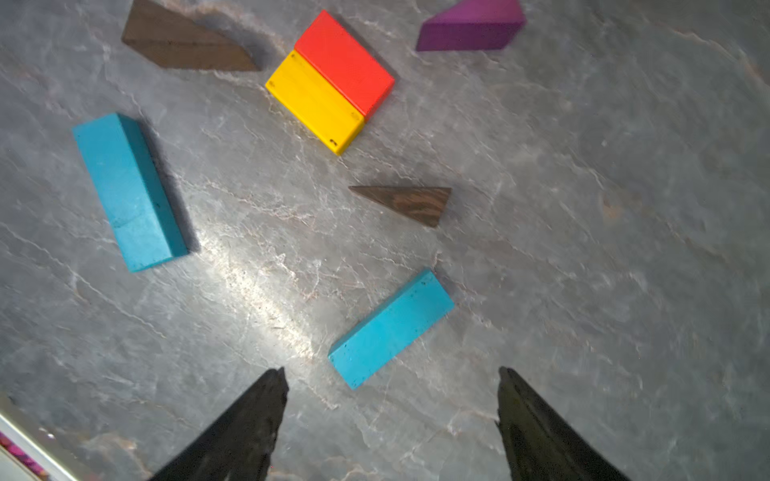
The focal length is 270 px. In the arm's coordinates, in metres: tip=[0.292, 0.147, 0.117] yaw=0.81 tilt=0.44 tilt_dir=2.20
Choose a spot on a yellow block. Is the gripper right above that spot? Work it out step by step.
Yellow block: pixel (298, 85)
Where the gripper would land: (374, 307)
Gap right in the image ≈ -0.050 m
Gap up in the image ≈ 0.137 m
Image right, in the arm's axes = (cos(yaw), sin(yaw)) = (cos(0.81), sin(0.81)) = (0.689, 0.724)
Image up, in the arm's axes = (-sin(yaw), cos(yaw)) = (-0.724, 0.689)
Move = gap right × image right + gap up × image up = -0.050 × (0.689, 0.724) + 0.137 × (-0.724, 0.689) = (-0.134, 0.058) m
Goal = tip + move = (0.292, 0.147) + (-0.134, 0.058) = (0.158, 0.205) m
Length of the move = √((-0.134)² + 0.058²) = 0.146 m
Lined up (within 0.02 m)? 0.146 ≥ 0.02, so no
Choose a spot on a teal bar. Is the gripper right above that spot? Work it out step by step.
Teal bar: pixel (404, 316)
Where the gripper would land: (374, 307)
Gap right in the image ≈ 0.020 m
Gap up in the image ≈ -0.004 m
Image right, in the arm's axes = (cos(yaw), sin(yaw)) = (cos(0.81), sin(0.81)) = (0.689, 0.724)
Image up, in the arm's axes = (-sin(yaw), cos(yaw)) = (-0.724, 0.689)
Move = gap right × image right + gap up × image up = 0.020 × (0.689, 0.724) + (-0.004) × (-0.724, 0.689) = (0.017, 0.012) m
Goal = tip + move = (0.292, 0.147) + (0.017, 0.012) = (0.309, 0.159) m
Length of the move = √(0.017² + 0.012²) = 0.021 m
Lined up (within 0.02 m)? 0.021 ≥ 0.02, so no
